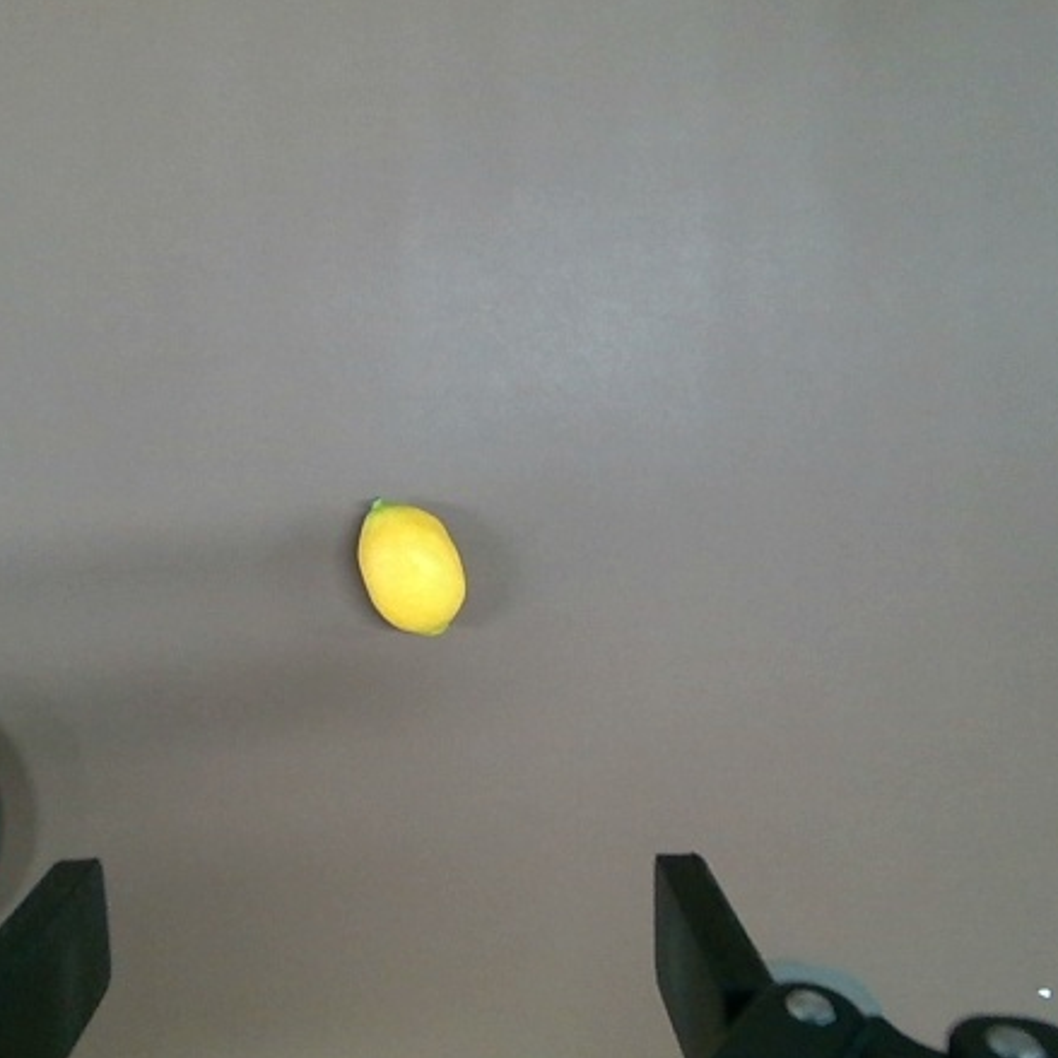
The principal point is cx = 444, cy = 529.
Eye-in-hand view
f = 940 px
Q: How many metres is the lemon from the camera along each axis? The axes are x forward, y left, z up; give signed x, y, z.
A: [0.567, 0.022, -0.019]
